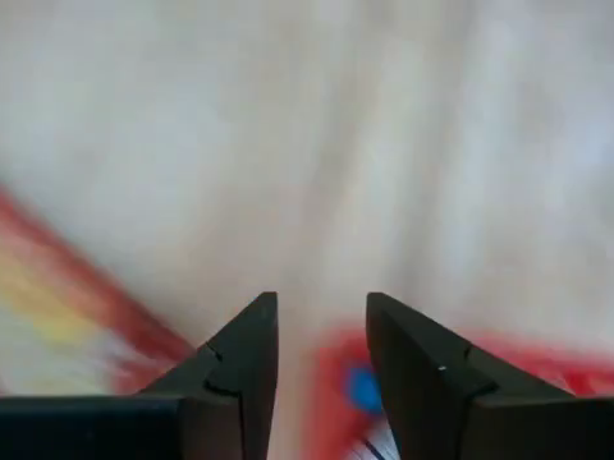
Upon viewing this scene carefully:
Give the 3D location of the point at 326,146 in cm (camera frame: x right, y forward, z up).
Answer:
(0.9, 20.2, 4.0)

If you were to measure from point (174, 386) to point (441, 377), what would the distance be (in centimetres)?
4.2

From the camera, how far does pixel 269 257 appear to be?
0.187 m

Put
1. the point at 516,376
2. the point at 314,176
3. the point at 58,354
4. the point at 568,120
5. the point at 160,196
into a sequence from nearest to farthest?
the point at 516,376
the point at 58,354
the point at 160,196
the point at 314,176
the point at 568,120

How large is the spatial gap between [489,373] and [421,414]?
16 mm

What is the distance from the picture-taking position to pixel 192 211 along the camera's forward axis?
178 mm

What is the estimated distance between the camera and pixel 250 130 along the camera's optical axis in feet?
0.623

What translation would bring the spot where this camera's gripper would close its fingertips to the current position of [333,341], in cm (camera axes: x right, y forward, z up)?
(0.8, 8.3, -3.2)

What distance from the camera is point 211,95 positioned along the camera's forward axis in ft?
0.609

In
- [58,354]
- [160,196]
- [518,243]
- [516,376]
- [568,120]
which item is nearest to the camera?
[516,376]

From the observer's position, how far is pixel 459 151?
227 millimetres

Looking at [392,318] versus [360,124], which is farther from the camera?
[360,124]

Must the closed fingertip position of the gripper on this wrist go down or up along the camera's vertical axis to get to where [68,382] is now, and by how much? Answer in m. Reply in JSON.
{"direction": "down", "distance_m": 0.034}

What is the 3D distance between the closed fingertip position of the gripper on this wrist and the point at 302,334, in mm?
83

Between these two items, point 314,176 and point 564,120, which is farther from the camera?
point 564,120

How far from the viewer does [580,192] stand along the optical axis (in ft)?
0.826

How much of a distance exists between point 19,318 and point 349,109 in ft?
0.548

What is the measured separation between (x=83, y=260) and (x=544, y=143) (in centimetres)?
24.8

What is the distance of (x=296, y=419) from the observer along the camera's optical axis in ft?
0.600

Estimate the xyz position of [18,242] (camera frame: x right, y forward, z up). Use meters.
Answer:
(-0.101, 0.138, -0.004)

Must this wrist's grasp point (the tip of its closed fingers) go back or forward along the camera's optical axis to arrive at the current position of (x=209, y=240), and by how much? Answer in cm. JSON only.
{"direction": "forward", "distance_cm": 6.9}

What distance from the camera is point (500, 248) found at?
0.229 meters

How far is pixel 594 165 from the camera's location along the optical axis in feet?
0.844

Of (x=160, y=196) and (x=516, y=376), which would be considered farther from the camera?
(x=160, y=196)

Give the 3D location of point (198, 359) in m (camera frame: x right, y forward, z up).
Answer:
(-0.018, 0.068, -0.022)
